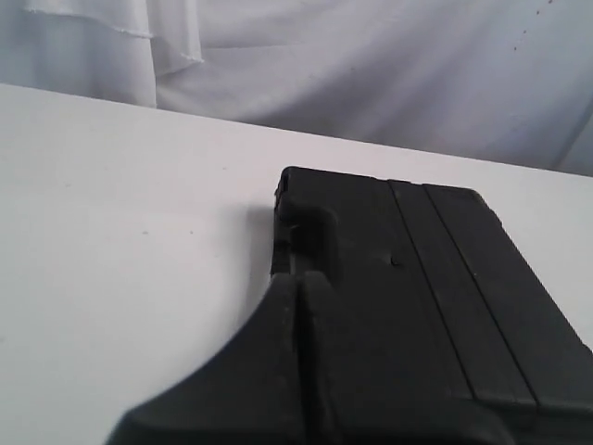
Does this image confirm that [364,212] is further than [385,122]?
No

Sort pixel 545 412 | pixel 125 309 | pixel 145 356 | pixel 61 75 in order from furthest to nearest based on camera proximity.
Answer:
pixel 61 75, pixel 125 309, pixel 145 356, pixel 545 412

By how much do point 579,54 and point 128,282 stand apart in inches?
32.29

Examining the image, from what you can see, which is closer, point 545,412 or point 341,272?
point 545,412

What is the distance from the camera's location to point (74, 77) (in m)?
0.814

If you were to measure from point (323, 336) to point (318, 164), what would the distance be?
52.1cm

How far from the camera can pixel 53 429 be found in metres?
0.265

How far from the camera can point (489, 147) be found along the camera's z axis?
2.958ft

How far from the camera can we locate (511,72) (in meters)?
0.822

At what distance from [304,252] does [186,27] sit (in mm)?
560

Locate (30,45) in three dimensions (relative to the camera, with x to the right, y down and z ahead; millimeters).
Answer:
(-444, -261, 772)

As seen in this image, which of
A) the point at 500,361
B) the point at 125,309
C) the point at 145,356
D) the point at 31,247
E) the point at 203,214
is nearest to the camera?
the point at 500,361

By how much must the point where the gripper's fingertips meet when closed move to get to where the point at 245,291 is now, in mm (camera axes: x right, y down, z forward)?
(-43, 43, 261)

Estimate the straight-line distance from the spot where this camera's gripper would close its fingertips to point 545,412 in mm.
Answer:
220

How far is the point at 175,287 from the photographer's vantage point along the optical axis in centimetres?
37.3

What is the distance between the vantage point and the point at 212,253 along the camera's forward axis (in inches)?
16.36

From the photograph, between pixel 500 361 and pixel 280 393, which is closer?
pixel 280 393

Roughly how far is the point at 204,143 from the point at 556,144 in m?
0.680

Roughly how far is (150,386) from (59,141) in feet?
1.199

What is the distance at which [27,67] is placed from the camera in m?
0.790

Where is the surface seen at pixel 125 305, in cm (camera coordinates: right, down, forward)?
(-12.9, 7.9, 35.1)

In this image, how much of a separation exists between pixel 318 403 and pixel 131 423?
28mm

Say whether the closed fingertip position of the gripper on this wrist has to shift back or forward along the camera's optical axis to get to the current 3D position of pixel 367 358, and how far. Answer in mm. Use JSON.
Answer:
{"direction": "back", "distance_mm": 44}

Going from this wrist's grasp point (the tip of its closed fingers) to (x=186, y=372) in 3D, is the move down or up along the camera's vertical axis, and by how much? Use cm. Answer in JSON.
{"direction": "down", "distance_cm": 8.3}

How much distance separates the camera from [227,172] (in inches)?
21.43

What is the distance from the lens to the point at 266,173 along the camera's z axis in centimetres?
55.6

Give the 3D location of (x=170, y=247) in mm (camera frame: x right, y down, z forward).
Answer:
(-113, 41, 416)
